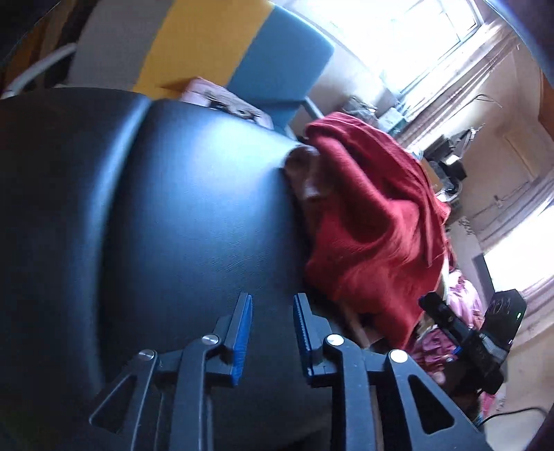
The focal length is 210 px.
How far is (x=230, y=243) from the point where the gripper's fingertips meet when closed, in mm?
126

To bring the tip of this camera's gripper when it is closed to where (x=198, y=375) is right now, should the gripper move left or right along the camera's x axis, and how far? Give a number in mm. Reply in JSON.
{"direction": "left", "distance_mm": 24}

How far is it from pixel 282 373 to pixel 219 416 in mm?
84

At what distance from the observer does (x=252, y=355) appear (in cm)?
18.9

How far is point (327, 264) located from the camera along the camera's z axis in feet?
0.836

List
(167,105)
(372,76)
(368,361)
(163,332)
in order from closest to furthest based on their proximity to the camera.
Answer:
(368,361) < (163,332) < (167,105) < (372,76)

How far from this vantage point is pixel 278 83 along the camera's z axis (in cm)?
80.4

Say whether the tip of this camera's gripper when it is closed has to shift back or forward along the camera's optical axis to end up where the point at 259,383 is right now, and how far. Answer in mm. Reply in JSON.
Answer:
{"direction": "forward", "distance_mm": 46}

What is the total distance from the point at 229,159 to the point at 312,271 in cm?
20.9

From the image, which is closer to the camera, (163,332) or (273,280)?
(163,332)

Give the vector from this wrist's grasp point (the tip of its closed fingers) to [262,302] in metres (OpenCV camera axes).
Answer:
(-0.012, 0.037, 0.097)

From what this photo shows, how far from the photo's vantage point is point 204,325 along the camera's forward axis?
18.0 centimetres

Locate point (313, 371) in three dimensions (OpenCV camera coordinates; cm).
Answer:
(1.4, 4.6, 6.2)

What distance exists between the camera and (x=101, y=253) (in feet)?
0.503

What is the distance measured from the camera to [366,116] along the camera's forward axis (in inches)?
41.25

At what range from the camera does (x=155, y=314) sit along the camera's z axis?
160mm

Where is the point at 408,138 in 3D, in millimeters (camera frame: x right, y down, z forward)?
(946, -689, 1141)

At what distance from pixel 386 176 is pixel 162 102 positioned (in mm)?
422

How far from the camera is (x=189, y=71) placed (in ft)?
2.082

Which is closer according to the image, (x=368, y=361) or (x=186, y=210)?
(x=368, y=361)

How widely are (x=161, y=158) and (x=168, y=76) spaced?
74.2 cm

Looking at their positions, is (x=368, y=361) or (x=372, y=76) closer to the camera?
(x=368, y=361)

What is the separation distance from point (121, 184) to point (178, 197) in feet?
0.246

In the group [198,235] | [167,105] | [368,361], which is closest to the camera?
[368,361]

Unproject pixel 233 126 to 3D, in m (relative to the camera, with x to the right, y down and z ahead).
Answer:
(-0.077, -0.215, 0.364)

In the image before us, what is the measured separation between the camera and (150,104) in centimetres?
27.5

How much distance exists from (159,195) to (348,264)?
0.779 ft
